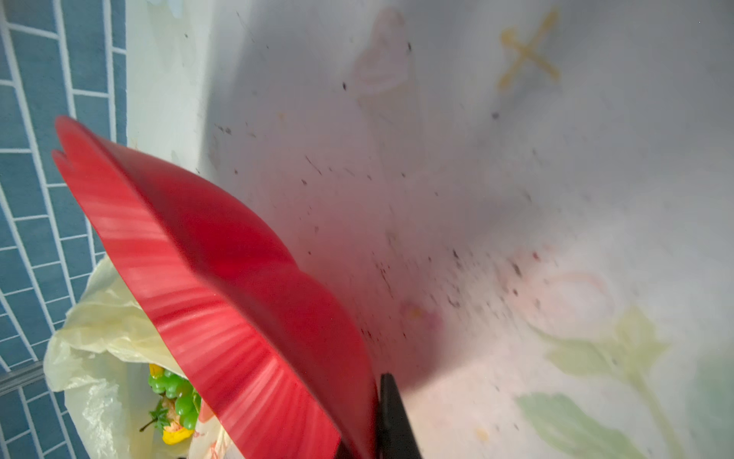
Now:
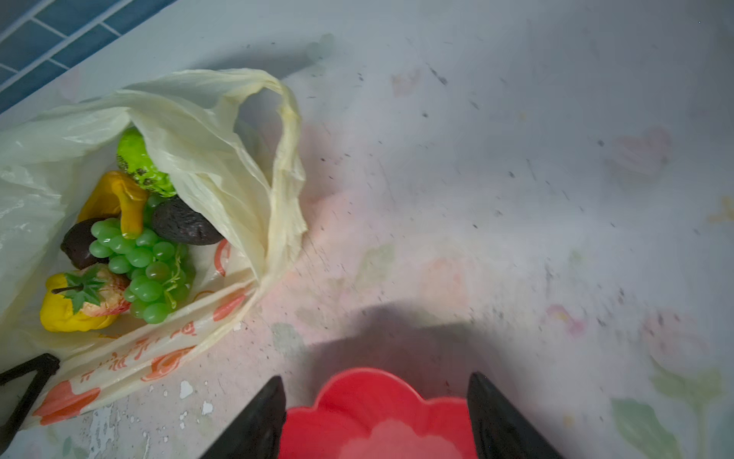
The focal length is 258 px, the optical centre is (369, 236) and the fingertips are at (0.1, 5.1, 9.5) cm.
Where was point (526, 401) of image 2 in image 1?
[433, 421]
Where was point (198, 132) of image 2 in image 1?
[107, 311]
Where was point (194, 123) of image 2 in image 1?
[101, 308]
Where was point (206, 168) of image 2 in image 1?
[116, 336]
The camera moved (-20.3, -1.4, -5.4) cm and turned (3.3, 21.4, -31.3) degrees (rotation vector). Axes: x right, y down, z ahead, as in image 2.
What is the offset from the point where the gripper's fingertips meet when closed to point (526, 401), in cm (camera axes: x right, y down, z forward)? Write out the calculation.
Same point in image 1: (433, 421)
Lens distortion: small
With the camera's turn undone = (433, 421) rotated by (-3.3, -21.4, 31.3) degrees = (220, 435)
Disparity in x = 220 - 526 = -306 px
Pixels from centre = 220 - 369 = -149 px
Depth = (focal length × move right - pixels from centre × move ahead) / disparity = (258 × (-20.3) - (-149) × (-5.4)) / (-306) = (-5237.4 - 804.6) / (-306) = -6042 / (-306) = 19.7 cm
Right of the camera ≈ 12.1 cm
Down from the camera ≈ 11.7 cm
From the fingertips = (right, down, depth) - fingertips = (12.1, 11.7, 19.7) - (0.1, 5.1, 9.5) = (12.0, 6.6, 10.2) cm
Between the fingers? no
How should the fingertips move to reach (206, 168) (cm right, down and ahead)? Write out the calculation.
Same point in image 1: (116, 336)
Lens distortion: small
With the camera's turn undone = (116, 336) rotated by (-3.3, -21.4, 31.3) degrees = (-257, 132)
Disparity in x = -257 - 206 = -463 px
Pixels from centre = -257 - 369 = -626 px
Depth = (focal length × move right - pixels from centre × move ahead) / disparity = (258 × (-20.3) - (-626) × (-5.4)) / (-463) = (-5237.4 - 3380.4) / (-463) = -8617.8 / (-463) = 18.6 cm
Right of the camera ≈ -11.8 cm
Down from the camera ≈ -4.6 cm
From the fingertips = (right, down, depth) - fingertips = (-11.8, -4.6, 18.6) - (0.1, 5.1, 9.5) = (-11.9, -9.7, 9.1) cm
Between the fingers? no
